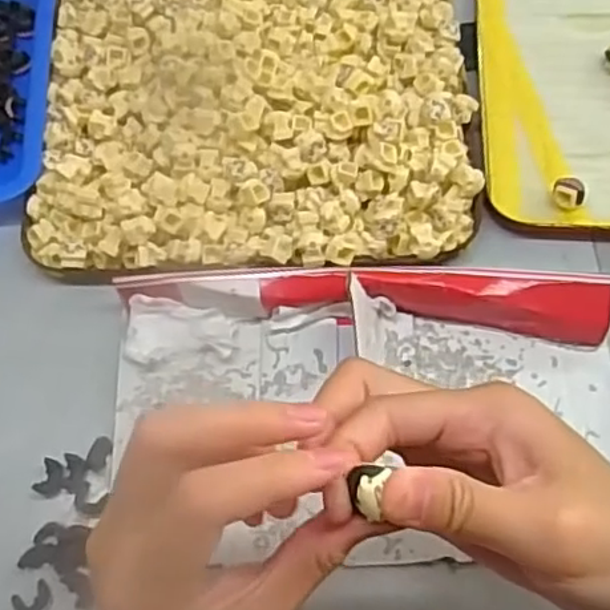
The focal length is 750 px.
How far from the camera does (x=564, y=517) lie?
218mm

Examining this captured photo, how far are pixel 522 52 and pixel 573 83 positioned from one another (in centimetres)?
3.5

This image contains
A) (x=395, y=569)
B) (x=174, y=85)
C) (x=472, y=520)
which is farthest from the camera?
(x=174, y=85)

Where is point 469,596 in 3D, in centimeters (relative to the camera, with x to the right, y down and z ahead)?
(7.0, 12.4, 32.0)

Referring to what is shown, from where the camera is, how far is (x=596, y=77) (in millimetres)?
431

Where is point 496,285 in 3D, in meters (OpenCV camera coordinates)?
(0.091, -0.010, 0.355)

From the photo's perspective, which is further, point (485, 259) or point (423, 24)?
point (423, 24)

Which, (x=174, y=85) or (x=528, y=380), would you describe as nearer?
(x=528, y=380)

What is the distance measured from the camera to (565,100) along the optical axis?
0.428 meters

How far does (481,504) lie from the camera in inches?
8.81

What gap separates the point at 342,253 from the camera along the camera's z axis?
0.369 meters

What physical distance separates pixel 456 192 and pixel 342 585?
0.201 m

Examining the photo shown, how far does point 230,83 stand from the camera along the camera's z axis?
1.309 feet

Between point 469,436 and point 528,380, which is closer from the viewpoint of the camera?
point 469,436

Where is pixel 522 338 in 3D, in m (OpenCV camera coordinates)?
(0.107, 0.016, 0.369)

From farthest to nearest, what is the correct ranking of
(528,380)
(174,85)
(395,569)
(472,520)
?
1. (174,85)
2. (528,380)
3. (395,569)
4. (472,520)

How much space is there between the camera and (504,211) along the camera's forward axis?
1.299ft

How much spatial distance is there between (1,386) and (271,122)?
192 mm

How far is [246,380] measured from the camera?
1.198 ft

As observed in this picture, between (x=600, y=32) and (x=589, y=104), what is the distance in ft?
0.179

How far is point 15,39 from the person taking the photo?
453mm

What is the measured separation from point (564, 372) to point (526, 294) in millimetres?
44

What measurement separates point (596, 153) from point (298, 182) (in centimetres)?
16.7
